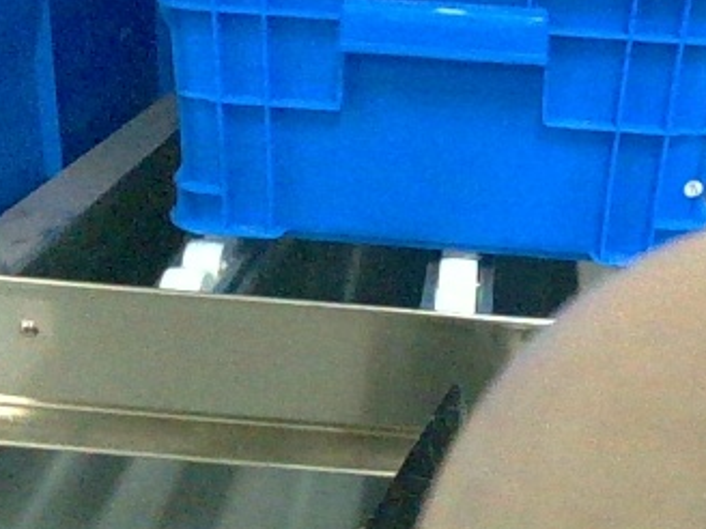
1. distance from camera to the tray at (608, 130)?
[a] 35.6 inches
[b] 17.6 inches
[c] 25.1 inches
[b] 17.6 inches
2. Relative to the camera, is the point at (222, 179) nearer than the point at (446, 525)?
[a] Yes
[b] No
[b] No
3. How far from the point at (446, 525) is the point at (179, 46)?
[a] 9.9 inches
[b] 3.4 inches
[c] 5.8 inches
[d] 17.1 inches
[d] 17.1 inches
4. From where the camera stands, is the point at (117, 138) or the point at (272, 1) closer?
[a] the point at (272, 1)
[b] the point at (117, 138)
[a] the point at (272, 1)
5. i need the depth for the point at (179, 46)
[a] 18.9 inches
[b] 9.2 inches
[a] 18.9 inches
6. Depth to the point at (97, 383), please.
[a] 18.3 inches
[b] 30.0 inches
[a] 18.3 inches
